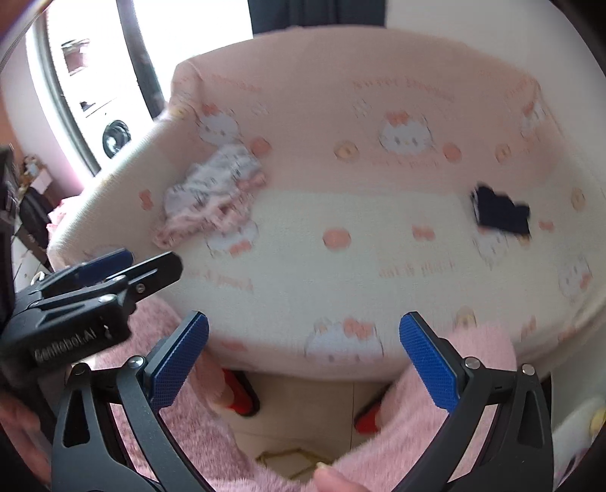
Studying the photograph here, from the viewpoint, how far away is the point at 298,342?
35.2cm

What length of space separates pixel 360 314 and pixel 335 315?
43 millimetres

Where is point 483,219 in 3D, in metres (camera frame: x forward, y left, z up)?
(0.425, -0.431, 0.074)

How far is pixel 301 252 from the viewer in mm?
456

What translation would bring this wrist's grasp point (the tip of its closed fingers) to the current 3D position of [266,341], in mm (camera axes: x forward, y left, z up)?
(232, 58, -112)

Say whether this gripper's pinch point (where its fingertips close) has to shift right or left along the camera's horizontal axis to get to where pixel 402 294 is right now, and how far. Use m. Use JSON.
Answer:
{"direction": "right", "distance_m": 0.173}

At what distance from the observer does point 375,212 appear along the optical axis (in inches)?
19.55

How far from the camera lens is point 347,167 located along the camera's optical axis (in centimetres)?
61.5

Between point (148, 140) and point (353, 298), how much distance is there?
0.609 m

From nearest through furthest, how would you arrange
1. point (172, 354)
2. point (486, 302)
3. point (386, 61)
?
point (172, 354)
point (486, 302)
point (386, 61)

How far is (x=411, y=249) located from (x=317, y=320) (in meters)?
0.232

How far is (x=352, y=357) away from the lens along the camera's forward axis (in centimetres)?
33.6

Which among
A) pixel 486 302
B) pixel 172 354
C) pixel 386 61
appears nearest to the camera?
pixel 172 354

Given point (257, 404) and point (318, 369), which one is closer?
point (318, 369)

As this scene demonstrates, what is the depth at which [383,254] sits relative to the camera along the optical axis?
1.406 feet

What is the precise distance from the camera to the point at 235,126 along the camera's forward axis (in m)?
0.661

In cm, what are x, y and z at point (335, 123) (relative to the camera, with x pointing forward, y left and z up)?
(60.5, -10.1, 37.4)

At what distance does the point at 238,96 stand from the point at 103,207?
512 mm

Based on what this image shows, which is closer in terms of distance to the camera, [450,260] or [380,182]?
[450,260]

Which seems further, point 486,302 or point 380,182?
point 380,182

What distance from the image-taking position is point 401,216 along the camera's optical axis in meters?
0.481

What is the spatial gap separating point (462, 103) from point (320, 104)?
1.455ft

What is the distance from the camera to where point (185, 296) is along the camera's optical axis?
1.364 ft

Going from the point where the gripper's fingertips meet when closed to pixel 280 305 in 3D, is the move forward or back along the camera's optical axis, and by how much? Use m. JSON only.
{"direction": "forward", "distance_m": 0.263}

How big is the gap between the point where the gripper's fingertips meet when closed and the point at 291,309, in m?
0.264

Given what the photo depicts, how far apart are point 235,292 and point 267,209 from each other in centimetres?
22.3

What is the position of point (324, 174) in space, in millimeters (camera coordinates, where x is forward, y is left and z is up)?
(609, -62, 209)
